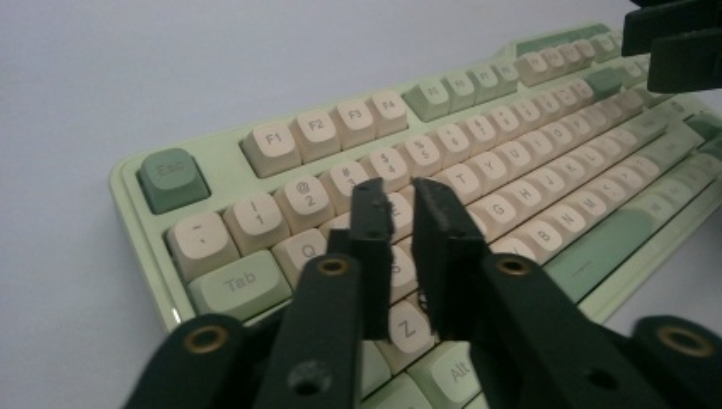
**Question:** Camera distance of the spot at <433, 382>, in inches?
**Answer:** Roughly 4.3 in.

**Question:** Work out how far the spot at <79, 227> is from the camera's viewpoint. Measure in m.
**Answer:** The depth is 0.144 m.

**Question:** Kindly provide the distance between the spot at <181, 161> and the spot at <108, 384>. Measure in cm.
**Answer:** Around 7.5 cm, point to point.

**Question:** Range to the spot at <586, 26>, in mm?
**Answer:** Around 285 mm.

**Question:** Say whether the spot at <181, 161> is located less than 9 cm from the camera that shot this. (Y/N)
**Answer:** N

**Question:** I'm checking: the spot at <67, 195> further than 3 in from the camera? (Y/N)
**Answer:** Y

